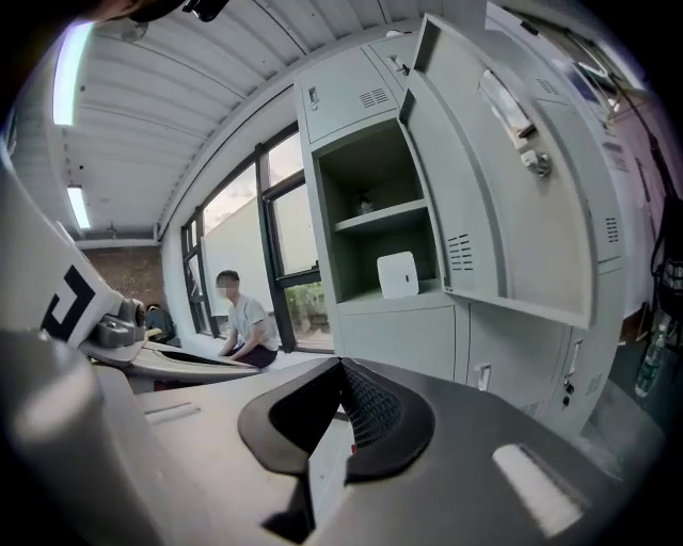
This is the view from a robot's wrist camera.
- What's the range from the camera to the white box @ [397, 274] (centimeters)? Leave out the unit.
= 33.0
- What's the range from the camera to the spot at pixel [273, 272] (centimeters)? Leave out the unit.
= 132.6
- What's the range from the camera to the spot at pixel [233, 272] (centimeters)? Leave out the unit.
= 117.4
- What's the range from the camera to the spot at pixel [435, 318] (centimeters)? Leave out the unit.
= 29.4
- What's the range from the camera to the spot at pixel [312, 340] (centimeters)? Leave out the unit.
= 134.7
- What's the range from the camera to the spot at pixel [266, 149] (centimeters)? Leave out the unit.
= 135.7
